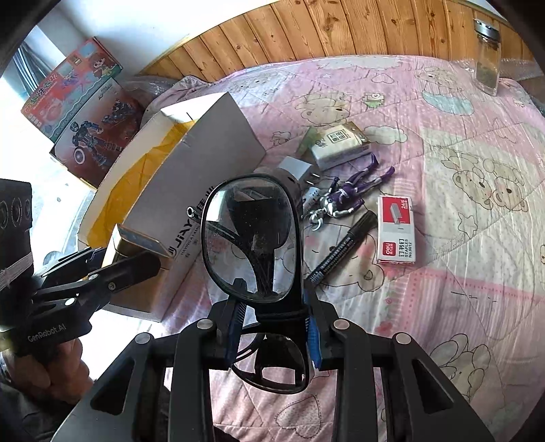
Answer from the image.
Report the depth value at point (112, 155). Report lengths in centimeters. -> around 67.3 cm
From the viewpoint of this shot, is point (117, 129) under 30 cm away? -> no
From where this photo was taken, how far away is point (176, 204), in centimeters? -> around 22.7 cm
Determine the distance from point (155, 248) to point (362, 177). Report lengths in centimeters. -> around 22.7 cm
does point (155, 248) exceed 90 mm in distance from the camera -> yes
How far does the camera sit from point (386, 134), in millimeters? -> around 242 mm
